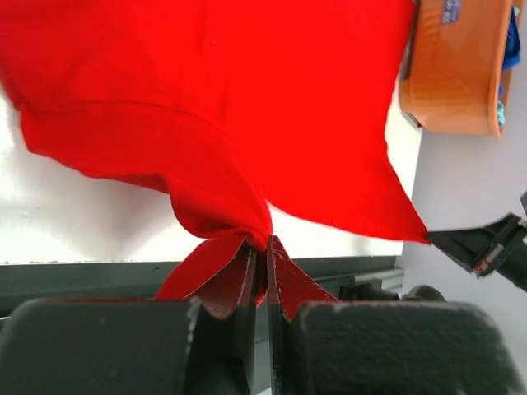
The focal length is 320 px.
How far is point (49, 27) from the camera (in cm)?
18.1
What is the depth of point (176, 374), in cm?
3.0
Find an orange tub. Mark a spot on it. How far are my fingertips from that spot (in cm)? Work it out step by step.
Where the fingertips would meet: at (258, 242), depth ~ 14.9 cm
Orange tub: at (453, 74), depth ~ 57.5 cm
Forward = object depth - fingertip depth = 57.5 - 14.9 = 42.6 cm
Right of the fingertips ~ 34.9 cm
Down from the fingertips ~ -25.4 cm
Straight-line distance = sqrt(forward**2 + right**2 + down**2) = sqrt(42.6**2 + 34.9**2 + (-25.4)**2) = 60.6 cm
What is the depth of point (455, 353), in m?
0.030
